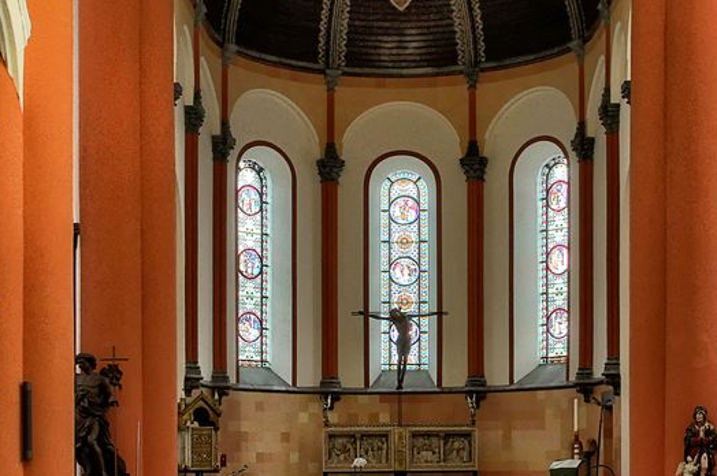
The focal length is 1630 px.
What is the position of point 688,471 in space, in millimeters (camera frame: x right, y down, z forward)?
(3879, 2739, 19056)

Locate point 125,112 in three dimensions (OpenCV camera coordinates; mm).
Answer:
(-2872, -1543, 20091)

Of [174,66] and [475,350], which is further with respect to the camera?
[475,350]

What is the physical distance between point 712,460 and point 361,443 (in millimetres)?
9509

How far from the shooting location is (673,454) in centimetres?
1996

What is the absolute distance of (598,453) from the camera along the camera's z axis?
25.6m

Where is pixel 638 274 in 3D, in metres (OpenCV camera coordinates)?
(3.56, 0.46, 20.64)

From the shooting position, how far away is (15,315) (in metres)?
14.3

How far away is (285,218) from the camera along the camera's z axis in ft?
99.5

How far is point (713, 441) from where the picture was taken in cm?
1902

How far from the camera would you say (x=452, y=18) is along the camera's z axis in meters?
30.1

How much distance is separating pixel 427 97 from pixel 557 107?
8.62ft

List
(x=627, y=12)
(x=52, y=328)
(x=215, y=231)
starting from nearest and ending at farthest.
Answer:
(x=52, y=328), (x=627, y=12), (x=215, y=231)

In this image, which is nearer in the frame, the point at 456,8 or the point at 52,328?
the point at 52,328

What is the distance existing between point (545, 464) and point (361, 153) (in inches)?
269

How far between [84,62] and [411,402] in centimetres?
1165

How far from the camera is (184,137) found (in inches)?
1025

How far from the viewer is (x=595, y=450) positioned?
25328 millimetres

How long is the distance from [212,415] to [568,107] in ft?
31.2

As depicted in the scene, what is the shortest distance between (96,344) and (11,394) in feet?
17.9

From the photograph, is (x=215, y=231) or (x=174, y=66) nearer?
(x=174, y=66)

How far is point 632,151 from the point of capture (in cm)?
2125

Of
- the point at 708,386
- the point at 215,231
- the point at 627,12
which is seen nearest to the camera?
the point at 708,386
